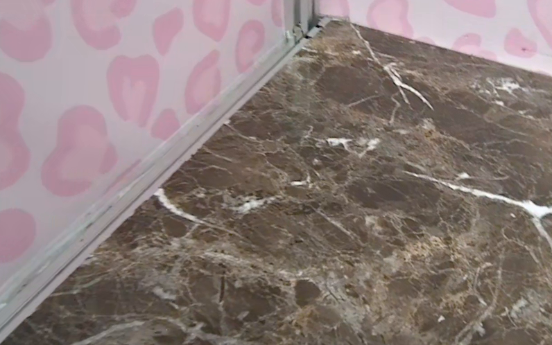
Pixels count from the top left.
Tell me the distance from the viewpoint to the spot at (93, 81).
37.8 centimeters
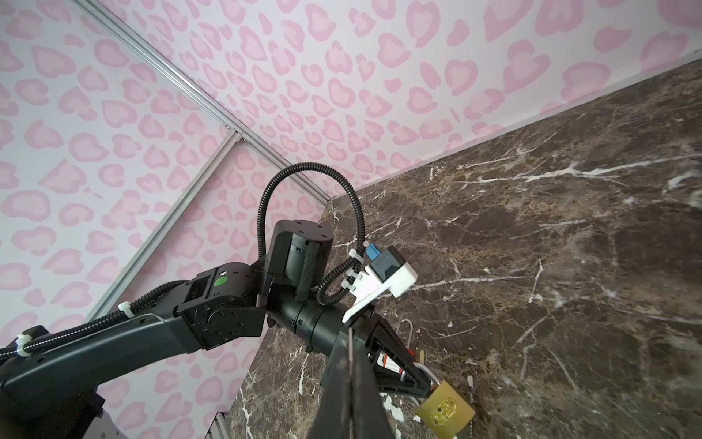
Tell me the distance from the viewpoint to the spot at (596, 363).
23.0 centimeters
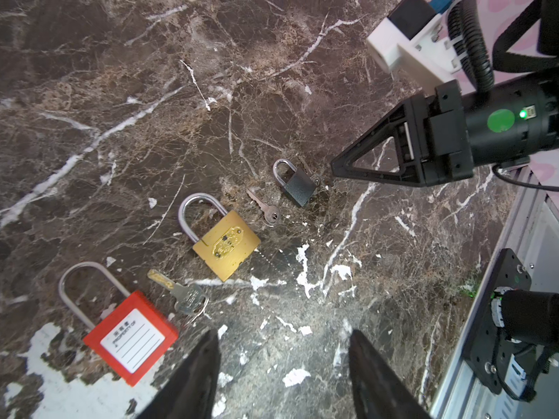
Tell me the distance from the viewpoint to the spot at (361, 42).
35.3 centimeters
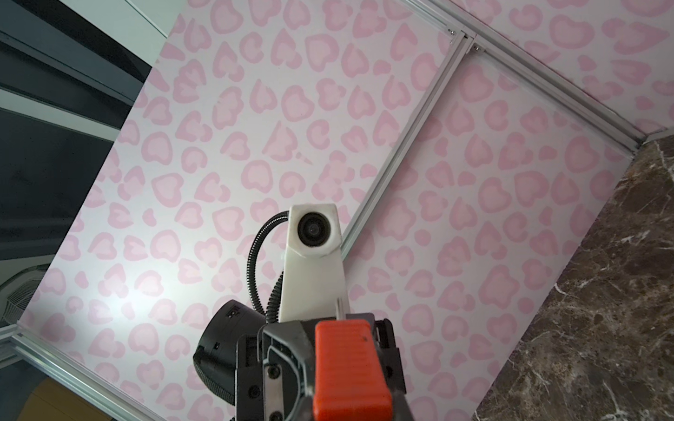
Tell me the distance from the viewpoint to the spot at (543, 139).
65.7 centimeters
